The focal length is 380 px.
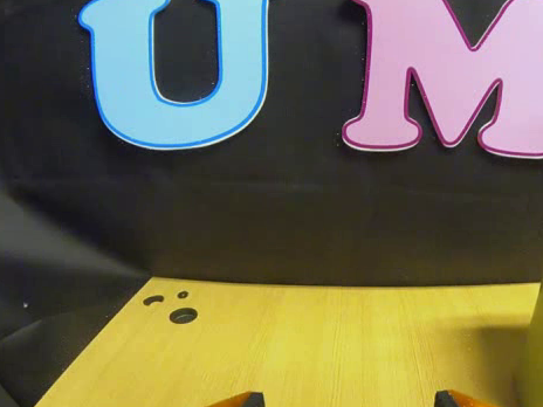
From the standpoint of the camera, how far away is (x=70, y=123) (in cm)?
54.4

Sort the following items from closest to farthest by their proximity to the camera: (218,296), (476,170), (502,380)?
(502,380), (476,170), (218,296)

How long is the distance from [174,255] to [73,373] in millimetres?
322

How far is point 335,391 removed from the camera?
0.442 m

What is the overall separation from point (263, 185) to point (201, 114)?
0.511ft

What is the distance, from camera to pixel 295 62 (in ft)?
1.539

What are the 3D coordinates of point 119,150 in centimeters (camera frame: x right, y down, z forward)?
(-24.4, -9.8, 56.2)

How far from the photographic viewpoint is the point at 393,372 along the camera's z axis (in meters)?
0.463

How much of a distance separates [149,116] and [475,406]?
538 millimetres

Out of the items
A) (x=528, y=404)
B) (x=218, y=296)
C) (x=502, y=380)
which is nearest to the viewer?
(x=528, y=404)

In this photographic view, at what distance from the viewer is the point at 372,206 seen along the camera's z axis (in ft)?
1.862

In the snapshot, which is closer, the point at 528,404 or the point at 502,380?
the point at 528,404

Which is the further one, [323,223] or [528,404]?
[323,223]

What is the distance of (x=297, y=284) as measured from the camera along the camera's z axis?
2.320 feet

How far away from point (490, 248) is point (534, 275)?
5.16 inches

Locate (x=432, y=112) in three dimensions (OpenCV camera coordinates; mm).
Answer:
(215, -146, 468)

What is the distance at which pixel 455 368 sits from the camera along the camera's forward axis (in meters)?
0.444

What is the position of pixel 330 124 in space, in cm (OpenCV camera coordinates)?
(7.9, -12.5, 50.6)

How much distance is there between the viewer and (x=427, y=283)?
0.641m

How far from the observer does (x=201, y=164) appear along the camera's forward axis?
0.568 m

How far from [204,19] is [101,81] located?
0.185 meters

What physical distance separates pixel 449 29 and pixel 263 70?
256mm

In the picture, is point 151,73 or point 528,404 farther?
point 151,73
